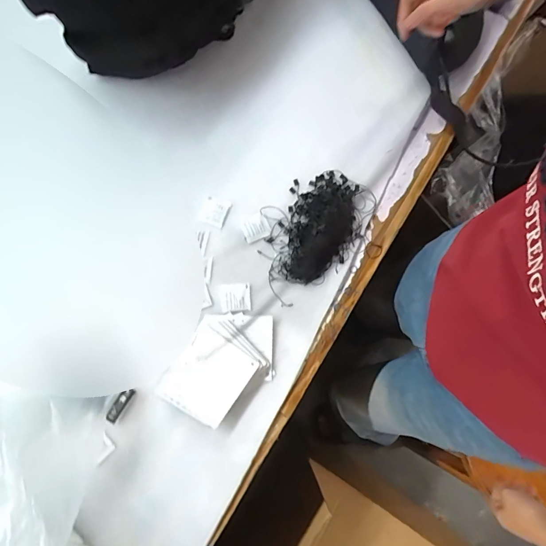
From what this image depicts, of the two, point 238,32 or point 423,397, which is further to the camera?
point 238,32

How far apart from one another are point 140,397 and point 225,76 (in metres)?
0.539

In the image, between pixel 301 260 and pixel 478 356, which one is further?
pixel 301 260

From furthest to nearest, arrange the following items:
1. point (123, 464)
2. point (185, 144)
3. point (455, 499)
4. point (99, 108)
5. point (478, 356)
point (455, 499)
point (185, 144)
point (99, 108)
point (123, 464)
point (478, 356)

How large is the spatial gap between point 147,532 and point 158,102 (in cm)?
65.5

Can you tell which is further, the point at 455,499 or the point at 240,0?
the point at 455,499

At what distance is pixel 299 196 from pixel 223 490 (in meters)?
0.435

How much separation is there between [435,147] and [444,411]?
0.393 m

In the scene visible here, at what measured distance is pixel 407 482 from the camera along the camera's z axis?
1.148 metres

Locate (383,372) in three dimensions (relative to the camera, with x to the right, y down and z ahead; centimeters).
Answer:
(19.6, 17.6, 62.8)

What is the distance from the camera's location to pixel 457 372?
0.365 meters

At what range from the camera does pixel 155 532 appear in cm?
47.8

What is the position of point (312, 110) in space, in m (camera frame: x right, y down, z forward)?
(0.079, -0.325, 0.709)

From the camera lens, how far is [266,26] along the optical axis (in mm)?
615

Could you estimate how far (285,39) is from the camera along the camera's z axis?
2.052 ft

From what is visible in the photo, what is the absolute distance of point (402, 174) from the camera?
561mm

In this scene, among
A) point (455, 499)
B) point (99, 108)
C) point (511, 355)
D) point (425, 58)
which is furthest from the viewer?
point (455, 499)

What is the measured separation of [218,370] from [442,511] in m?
1.061

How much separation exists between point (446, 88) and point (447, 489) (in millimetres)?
1184

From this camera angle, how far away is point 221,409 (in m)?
0.475

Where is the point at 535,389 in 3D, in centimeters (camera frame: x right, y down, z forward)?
(21.1, 9.3, 28.5)

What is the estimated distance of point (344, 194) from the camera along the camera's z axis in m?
0.539

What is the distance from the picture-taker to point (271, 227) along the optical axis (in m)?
0.537
